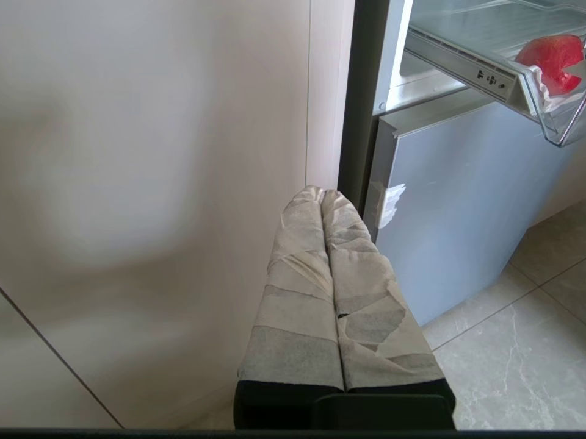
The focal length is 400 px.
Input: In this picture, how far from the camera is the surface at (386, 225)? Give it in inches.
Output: 28.3
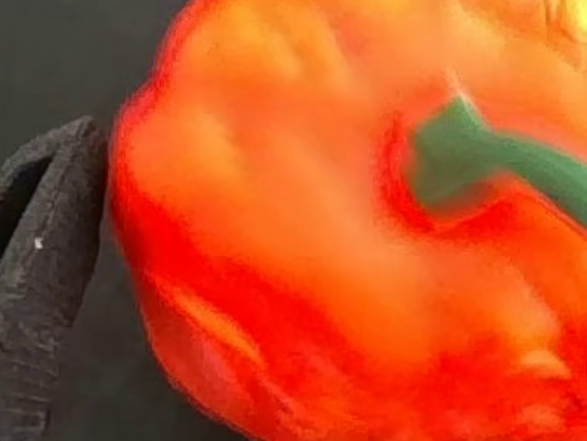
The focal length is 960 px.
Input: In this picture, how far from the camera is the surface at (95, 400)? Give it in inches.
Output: 7.2
